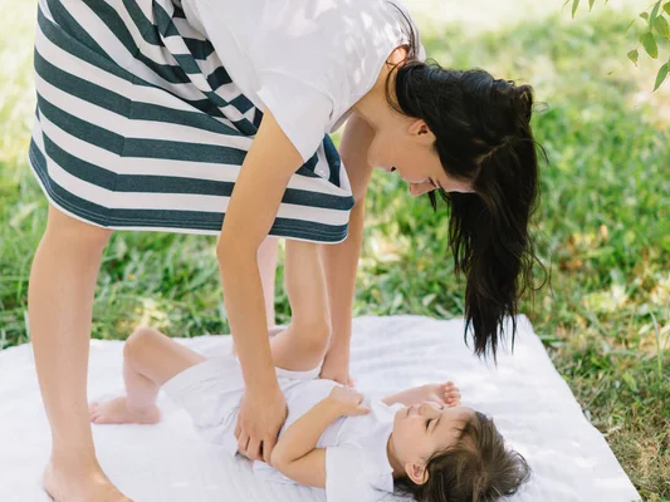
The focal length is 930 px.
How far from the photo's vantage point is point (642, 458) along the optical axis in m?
2.36

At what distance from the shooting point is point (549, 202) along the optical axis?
11.9 feet

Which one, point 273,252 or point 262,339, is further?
point 273,252

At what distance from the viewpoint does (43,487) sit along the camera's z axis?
2115 mm

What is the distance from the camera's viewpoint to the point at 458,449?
6.48 ft

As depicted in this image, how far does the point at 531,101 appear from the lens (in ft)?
6.44

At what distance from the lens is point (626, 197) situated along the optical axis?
3.65 m

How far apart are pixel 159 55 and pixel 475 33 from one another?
3785mm

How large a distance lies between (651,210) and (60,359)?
2421 mm

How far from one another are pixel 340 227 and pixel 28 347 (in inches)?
45.7

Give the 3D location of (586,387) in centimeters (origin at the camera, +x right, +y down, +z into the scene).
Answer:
(74, 40, 274)

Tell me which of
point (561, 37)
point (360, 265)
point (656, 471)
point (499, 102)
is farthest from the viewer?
point (561, 37)

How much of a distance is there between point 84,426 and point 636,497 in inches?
49.6

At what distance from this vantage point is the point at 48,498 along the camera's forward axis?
2080 millimetres

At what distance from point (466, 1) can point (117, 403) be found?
173 inches

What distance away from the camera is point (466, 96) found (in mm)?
1888

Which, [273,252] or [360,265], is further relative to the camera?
[360,265]

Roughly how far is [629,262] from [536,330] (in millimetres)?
525

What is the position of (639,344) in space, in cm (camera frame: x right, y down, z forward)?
(94, 29, 291)

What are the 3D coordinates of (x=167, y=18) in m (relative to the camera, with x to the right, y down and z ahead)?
(-0.34, -0.48, 1.90)

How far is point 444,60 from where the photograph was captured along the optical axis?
4.94m

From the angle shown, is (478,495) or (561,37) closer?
(478,495)

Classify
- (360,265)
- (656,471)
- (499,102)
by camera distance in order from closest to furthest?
(499,102) < (656,471) < (360,265)
